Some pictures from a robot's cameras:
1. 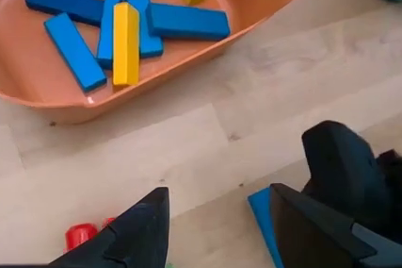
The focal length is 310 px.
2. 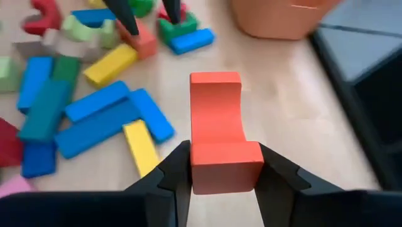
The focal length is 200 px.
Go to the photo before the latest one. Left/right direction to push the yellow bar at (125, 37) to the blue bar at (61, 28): left.
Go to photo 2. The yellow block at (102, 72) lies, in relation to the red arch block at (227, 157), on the left side of it in the image.
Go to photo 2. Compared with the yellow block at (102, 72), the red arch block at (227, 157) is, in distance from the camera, closer.
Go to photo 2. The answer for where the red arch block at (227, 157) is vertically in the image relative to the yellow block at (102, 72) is down.
